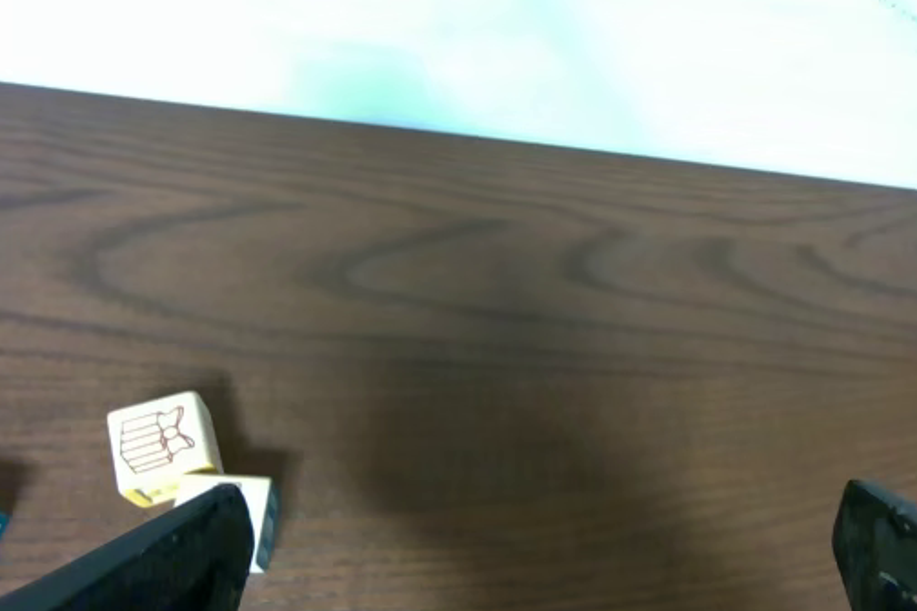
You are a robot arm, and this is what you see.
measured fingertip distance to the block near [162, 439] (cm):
18.0
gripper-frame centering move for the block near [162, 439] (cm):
13.5 left / 5.8 down
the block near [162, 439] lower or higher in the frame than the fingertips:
higher
